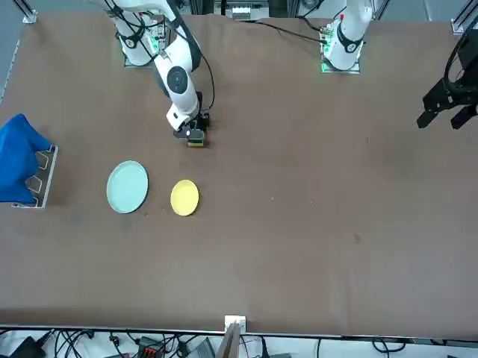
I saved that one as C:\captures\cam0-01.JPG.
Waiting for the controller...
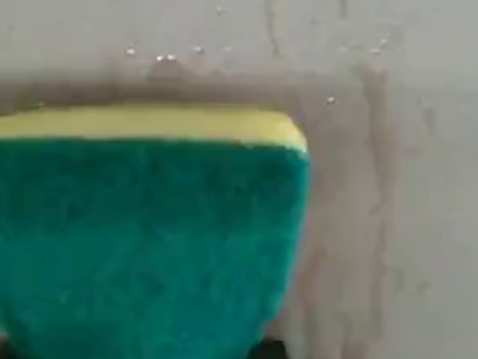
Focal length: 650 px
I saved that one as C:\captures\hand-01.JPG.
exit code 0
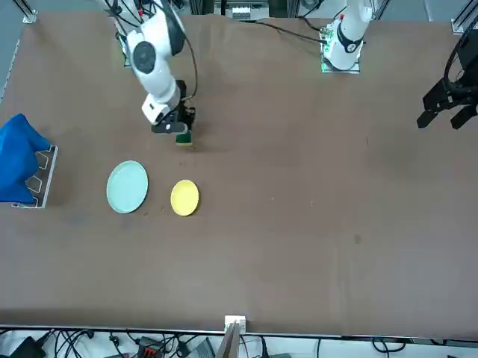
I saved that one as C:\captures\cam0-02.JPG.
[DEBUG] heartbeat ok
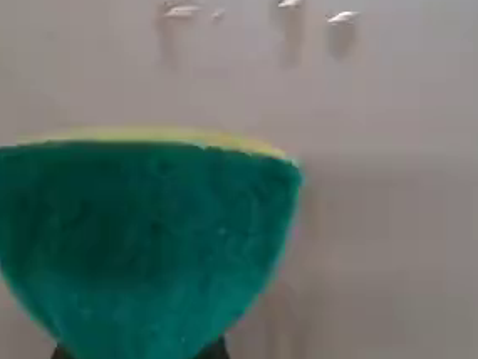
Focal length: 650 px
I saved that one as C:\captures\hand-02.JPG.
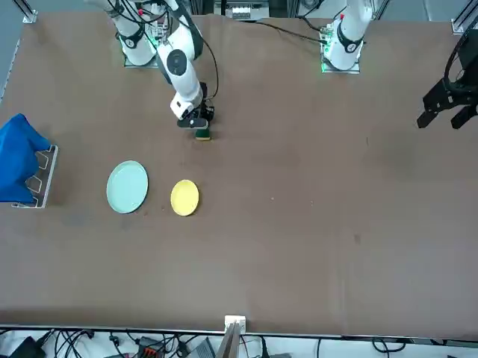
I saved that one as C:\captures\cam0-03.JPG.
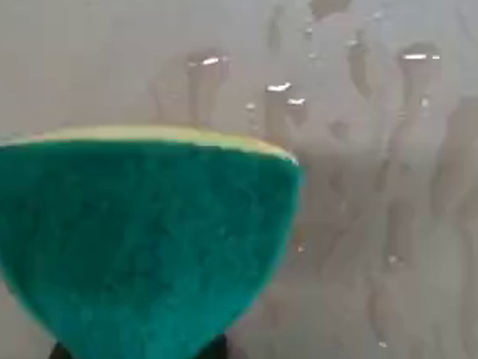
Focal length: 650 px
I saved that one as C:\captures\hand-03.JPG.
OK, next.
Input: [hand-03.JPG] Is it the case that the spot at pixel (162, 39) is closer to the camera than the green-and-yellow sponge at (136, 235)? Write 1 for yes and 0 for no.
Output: 0
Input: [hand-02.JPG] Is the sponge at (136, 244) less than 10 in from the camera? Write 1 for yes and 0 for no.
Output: 1
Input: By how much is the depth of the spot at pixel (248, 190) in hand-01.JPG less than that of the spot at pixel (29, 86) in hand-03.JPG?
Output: 1.3 in.
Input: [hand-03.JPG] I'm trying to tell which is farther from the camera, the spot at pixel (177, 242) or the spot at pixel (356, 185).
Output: The spot at pixel (356, 185).
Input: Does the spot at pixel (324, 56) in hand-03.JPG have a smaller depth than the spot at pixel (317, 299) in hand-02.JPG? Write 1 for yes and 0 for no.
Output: 1
